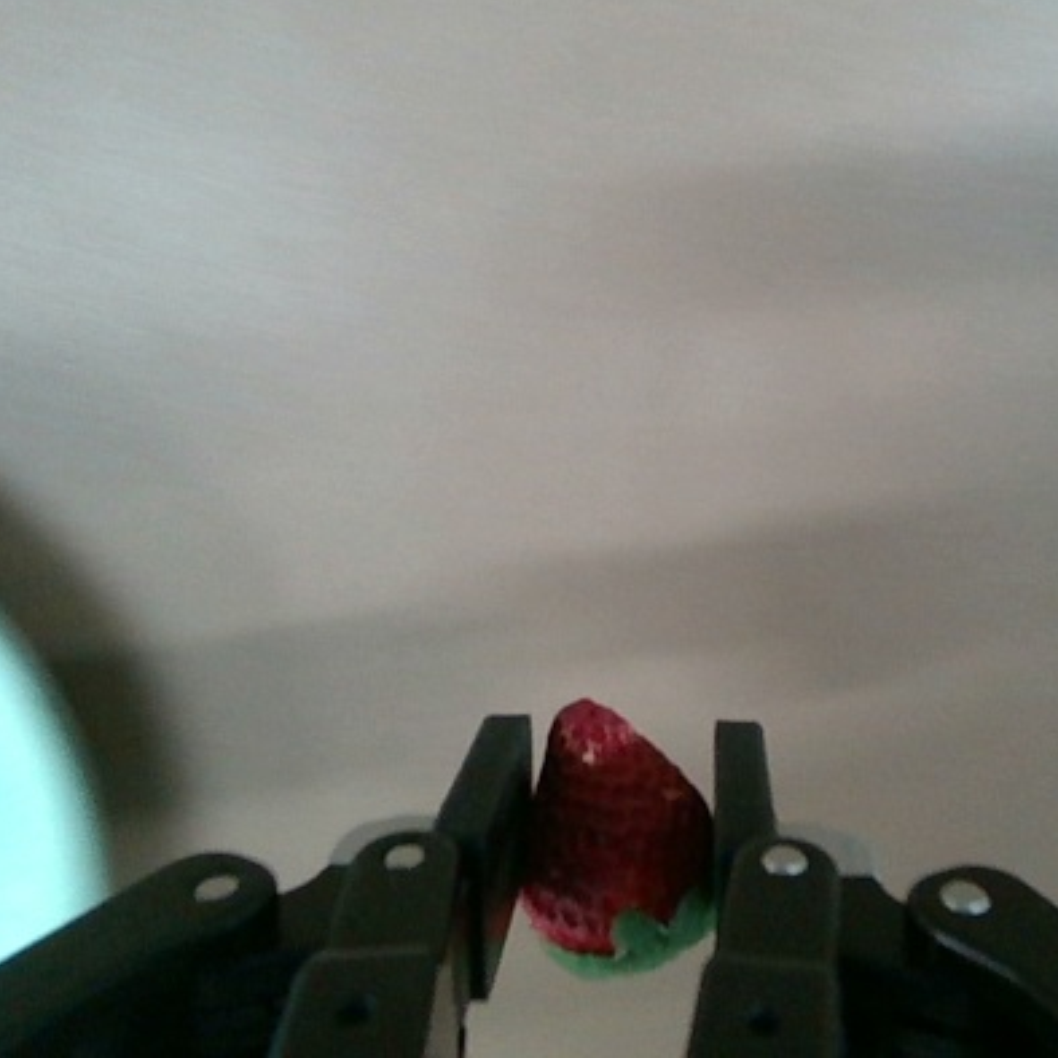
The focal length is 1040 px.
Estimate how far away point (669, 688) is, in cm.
24.7
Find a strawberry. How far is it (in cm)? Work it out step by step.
Location: (618, 849)
Edges: (616, 715), (616, 973)
Size in the image = 973 − 715 = 258 px
Physical size ≈ 3.4 cm
Depth = focal length × physical size / size in the image = 1040 × 3.4 / 258 = 13.7 cm
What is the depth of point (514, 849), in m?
0.146
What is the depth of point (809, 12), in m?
0.219
